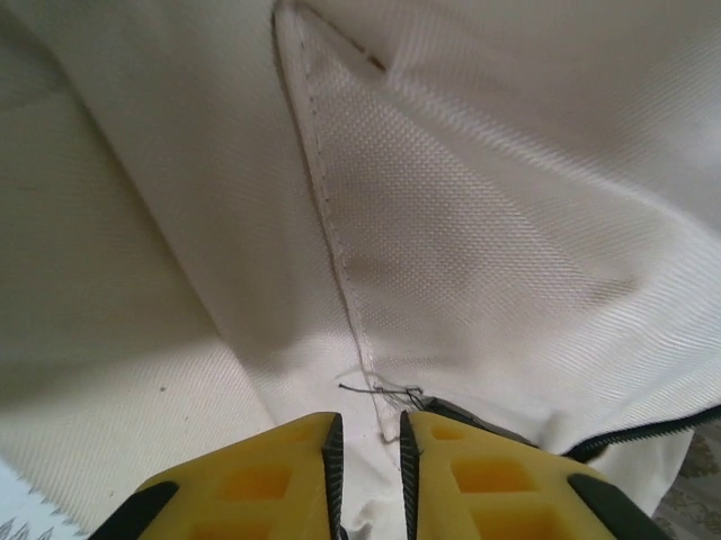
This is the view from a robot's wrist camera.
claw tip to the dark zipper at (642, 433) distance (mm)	103
